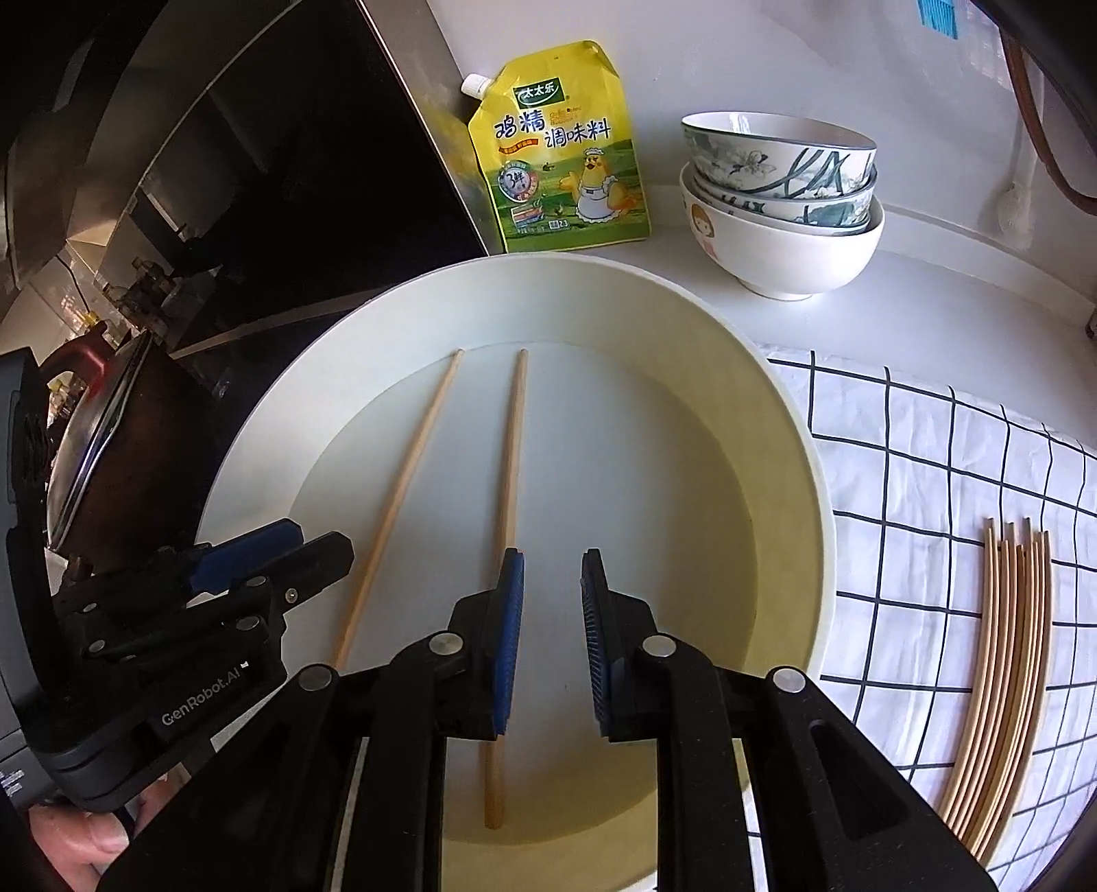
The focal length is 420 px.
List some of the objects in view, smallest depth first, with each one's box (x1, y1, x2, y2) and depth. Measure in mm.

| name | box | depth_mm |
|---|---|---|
| white patterned bowl | [682, 111, 876, 198] | 138 |
| wooden chopstick | [481, 349, 529, 830] | 141 |
| white patterned bowl | [687, 169, 876, 235] | 148 |
| white patterned bowl | [679, 165, 884, 301] | 192 |
| wooden chopstick | [332, 349, 464, 672] | 208 |
| yellow seasoning pouch | [469, 41, 650, 252] | 247 |

